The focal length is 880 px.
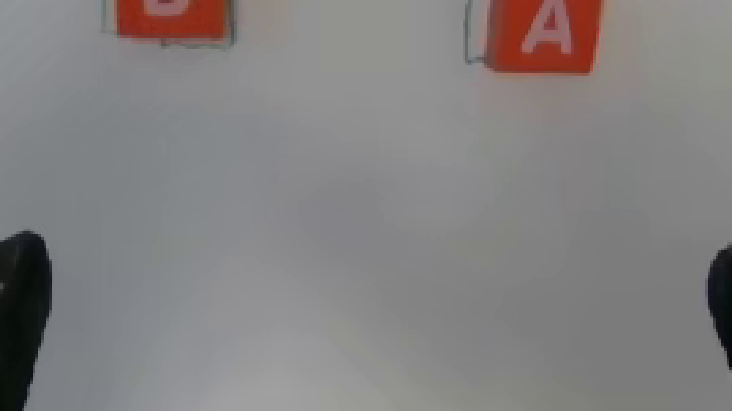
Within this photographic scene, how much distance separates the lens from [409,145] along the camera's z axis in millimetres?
287

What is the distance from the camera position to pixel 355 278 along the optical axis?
0.300m

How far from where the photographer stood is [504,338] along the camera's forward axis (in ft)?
1.028

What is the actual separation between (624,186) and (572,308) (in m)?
0.046

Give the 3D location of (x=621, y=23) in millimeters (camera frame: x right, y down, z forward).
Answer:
(78, -55, 283)

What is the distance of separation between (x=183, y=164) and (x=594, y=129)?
0.133 meters

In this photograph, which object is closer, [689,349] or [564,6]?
[564,6]

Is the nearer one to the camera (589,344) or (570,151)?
(570,151)

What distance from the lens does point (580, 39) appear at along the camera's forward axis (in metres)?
0.267

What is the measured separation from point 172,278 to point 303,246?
4.5 centimetres

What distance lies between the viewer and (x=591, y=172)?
0.297 m

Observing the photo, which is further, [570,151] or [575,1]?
[570,151]

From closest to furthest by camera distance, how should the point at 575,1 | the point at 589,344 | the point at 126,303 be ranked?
the point at 575,1
the point at 126,303
the point at 589,344

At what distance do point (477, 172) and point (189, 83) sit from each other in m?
0.097

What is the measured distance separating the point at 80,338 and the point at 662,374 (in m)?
0.210

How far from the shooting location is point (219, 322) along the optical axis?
29.9cm

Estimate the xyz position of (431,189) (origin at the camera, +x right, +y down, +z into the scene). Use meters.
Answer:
(0.021, -0.005, 0.293)

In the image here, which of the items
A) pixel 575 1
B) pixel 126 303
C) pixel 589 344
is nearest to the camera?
pixel 575 1

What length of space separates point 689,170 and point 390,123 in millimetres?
101

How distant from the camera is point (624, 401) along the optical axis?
1.073 feet

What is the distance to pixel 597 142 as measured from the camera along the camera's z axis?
0.294m

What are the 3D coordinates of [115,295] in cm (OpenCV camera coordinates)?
(-8.5, 3.0, 29.2)

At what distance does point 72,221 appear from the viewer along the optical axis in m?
0.283
